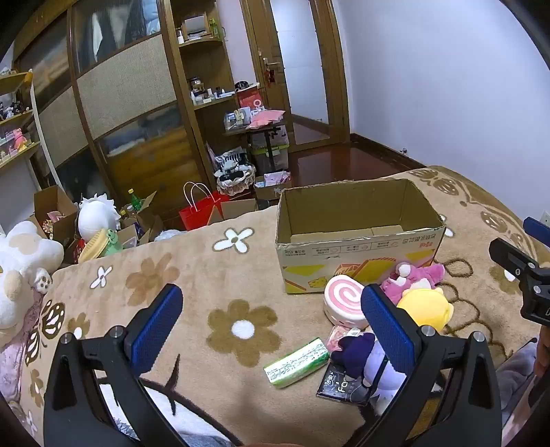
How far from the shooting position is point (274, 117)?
43.32 inches

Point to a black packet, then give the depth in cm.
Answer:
(338, 383), 18.7 cm

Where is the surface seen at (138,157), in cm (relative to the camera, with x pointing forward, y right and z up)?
(118.3, -90.8, 45.7)

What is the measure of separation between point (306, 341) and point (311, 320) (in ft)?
0.114

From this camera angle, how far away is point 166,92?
3.111 feet

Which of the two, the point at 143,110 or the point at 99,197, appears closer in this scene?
the point at 99,197

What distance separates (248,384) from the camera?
22.0 centimetres

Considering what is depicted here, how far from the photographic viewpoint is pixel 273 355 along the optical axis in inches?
9.93

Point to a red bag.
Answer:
[200,210]

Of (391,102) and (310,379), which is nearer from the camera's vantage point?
(310,379)

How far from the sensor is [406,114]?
1260mm

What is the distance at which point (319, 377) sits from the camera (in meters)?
0.215

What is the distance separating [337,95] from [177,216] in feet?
6.135

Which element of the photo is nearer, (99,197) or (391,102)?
(99,197)

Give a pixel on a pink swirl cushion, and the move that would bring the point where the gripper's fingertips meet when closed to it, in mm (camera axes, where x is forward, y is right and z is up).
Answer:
(343, 305), offset (112, 89, -65)

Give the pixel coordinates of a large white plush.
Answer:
(20, 271)

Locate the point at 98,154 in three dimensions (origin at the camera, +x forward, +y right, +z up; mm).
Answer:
(980, -1140, 463)

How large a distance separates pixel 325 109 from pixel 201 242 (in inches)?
78.93

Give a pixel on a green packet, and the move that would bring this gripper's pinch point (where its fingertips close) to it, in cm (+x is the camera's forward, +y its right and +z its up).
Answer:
(297, 362), offset (6.5, 2.8, -11.6)

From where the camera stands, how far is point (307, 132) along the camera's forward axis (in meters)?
2.013

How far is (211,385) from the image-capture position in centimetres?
22.0

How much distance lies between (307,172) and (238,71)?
1060 mm

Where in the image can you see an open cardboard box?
[358,236]
